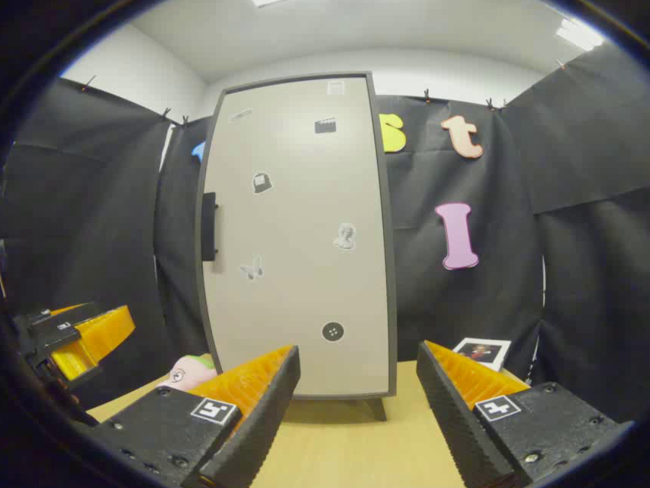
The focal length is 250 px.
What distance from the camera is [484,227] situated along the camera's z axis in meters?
0.88

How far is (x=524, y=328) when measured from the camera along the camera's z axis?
77.1 centimetres

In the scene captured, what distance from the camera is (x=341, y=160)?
1.444 feet

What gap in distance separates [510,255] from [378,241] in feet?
2.70

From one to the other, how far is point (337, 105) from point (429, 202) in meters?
0.66

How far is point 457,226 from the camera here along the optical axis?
90.6cm

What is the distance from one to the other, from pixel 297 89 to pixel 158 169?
1.12m

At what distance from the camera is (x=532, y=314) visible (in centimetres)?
75.0

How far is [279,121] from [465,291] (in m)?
0.98

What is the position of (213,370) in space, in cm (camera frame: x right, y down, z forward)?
(-37.9, 45.4, 63.4)

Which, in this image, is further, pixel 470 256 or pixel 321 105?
pixel 470 256

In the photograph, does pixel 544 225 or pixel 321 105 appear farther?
pixel 544 225

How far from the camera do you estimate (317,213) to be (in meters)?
0.44

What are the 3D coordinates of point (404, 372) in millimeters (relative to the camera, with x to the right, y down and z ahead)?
(264, 502, 694)

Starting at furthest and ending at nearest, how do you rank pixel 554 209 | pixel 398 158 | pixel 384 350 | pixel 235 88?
pixel 398 158
pixel 554 209
pixel 235 88
pixel 384 350

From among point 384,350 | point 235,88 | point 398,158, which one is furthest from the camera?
point 398,158

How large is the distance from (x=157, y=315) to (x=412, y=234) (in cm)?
135.8

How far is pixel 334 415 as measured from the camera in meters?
0.51

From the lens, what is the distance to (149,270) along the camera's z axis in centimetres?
104.4

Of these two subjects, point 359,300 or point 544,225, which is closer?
point 359,300

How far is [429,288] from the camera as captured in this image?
0.93 metres

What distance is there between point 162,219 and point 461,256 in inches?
58.96

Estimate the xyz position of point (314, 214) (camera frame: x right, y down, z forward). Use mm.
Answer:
(-19, -60, 439)
